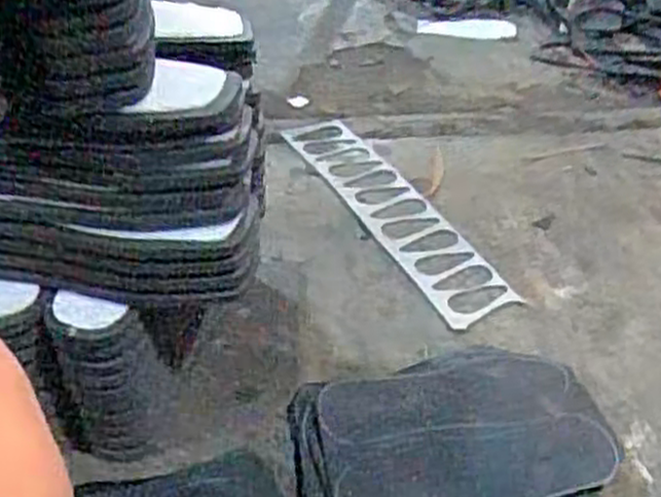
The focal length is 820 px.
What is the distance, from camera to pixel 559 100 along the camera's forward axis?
4.136 ft

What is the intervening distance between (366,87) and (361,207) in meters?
0.398

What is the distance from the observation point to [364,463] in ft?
2.296

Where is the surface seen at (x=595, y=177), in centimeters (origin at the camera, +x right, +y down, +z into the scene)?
(35.7, -9.5, 108.0)

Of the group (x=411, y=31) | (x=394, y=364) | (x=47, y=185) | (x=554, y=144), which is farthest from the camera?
(x=411, y=31)

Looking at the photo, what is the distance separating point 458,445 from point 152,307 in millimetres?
288

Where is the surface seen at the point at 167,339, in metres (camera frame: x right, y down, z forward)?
(-0.128, 0.071, 0.664)

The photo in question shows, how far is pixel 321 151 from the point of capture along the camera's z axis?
1088 mm

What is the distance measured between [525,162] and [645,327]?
31.8cm

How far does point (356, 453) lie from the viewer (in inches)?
27.77

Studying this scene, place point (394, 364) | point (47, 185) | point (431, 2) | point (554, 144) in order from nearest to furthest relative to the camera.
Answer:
1. point (47, 185)
2. point (394, 364)
3. point (554, 144)
4. point (431, 2)

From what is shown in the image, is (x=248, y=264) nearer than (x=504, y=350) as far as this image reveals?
Yes

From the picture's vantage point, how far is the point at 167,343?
2.184 feet

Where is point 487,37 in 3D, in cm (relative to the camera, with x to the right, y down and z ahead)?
(28.4, -38.1, 145.0)

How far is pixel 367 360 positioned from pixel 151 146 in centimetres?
32.5

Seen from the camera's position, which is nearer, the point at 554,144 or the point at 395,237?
the point at 395,237

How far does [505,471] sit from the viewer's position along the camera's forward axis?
0.697 m

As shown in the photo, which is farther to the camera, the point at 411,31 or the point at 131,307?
the point at 411,31

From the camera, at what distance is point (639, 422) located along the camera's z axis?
751 mm

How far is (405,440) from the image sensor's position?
0.719 m

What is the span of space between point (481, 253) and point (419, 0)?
0.858 m

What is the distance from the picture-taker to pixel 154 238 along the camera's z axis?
0.616 m
